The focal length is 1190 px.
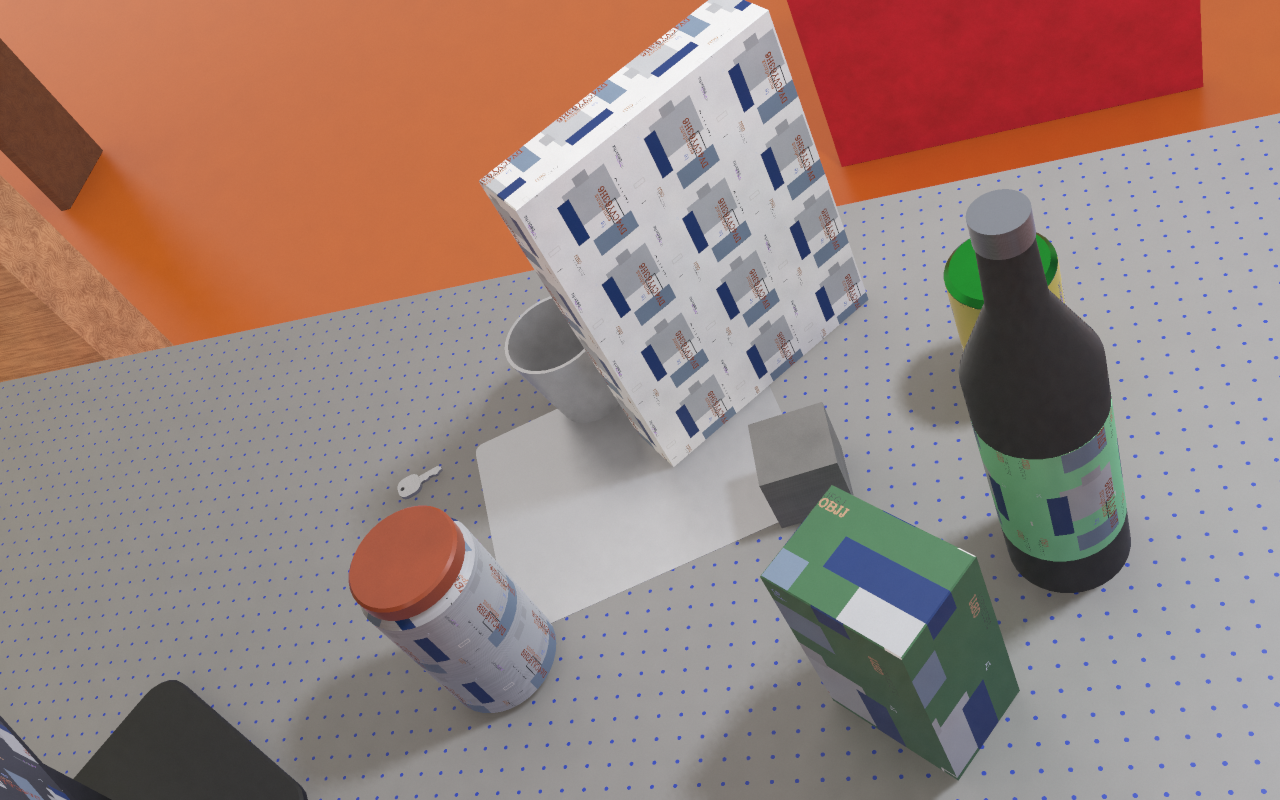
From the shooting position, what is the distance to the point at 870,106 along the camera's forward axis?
2.301 meters

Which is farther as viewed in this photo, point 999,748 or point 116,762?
point 116,762

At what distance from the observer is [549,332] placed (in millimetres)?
1004

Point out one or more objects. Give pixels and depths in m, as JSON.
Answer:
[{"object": "bottle", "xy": [1041, 411], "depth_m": 0.617}]

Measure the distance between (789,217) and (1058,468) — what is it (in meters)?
0.301

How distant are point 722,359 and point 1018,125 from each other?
162.5 cm

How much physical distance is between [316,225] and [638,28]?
96.1cm

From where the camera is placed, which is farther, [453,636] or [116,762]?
[116,762]

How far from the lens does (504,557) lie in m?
0.945

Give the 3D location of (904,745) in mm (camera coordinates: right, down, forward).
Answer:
(162, 212, 731)

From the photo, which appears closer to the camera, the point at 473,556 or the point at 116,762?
the point at 473,556

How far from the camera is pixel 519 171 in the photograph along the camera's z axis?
75.8 cm

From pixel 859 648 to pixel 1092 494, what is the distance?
6.61 inches

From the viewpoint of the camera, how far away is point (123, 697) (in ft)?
3.305

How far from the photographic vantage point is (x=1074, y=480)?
662mm

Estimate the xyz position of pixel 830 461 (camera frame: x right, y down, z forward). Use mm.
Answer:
(130, 42, 815)

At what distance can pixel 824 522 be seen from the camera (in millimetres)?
658

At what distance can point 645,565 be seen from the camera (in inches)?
35.00
